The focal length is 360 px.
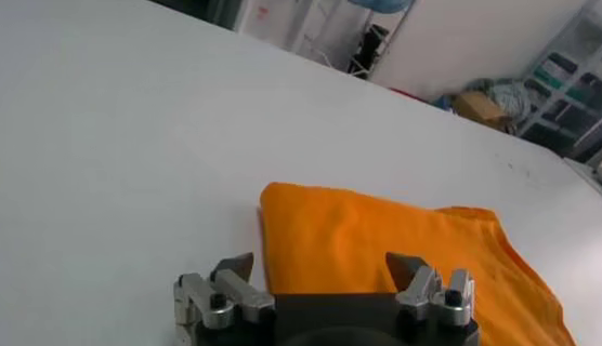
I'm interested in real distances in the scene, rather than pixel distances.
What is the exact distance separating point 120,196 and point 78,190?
0.94 inches

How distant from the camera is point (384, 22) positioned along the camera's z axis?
6.282 ft

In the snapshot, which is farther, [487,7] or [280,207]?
[487,7]

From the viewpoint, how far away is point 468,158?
22.80 inches

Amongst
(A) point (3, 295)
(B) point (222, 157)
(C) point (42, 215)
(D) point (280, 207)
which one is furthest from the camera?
(B) point (222, 157)

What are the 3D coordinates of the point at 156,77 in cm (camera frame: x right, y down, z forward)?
(-14.1, -9.3, 35.0)

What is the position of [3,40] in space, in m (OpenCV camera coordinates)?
(-0.241, -0.107, 0.292)

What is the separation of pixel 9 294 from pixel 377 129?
428 millimetres

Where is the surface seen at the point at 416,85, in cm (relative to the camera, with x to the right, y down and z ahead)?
(74.2, -55.9, 229.5)

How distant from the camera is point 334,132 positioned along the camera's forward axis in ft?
1.42

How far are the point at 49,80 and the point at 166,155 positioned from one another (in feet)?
0.36

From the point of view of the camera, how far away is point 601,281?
461 millimetres

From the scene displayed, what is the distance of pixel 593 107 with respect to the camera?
2.46 meters

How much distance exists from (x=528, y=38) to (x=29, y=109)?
2708 mm

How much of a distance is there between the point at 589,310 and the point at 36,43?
2.023 ft

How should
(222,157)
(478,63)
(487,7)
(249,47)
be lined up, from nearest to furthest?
1. (222,157)
2. (249,47)
3. (487,7)
4. (478,63)

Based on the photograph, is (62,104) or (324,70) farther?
(324,70)

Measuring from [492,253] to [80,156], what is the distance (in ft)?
1.14

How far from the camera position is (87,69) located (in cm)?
31.2

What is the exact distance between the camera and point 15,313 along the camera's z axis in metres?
0.16

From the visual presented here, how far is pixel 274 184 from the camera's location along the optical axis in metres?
0.26

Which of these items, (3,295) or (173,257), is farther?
(173,257)

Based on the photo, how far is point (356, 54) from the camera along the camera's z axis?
1.95m
